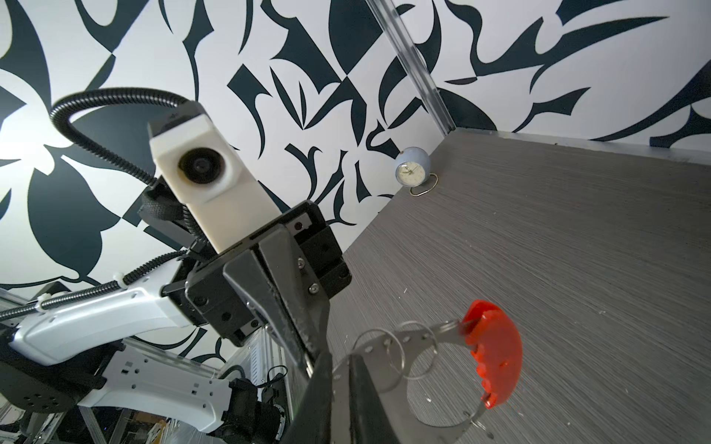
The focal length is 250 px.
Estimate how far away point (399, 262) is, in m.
0.551
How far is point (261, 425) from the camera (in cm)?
45.8
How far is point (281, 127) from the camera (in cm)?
60.8
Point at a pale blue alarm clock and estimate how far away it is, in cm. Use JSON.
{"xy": [413, 173], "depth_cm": 60.1}
